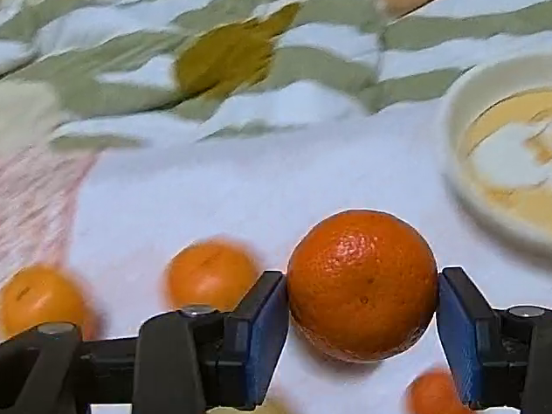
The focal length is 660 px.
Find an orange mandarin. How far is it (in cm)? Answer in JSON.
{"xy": [364, 286], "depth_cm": 14.0}
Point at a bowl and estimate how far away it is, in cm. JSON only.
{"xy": [473, 96], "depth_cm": 46.5}
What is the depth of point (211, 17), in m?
0.949
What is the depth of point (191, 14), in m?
0.962
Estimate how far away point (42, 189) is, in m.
0.443
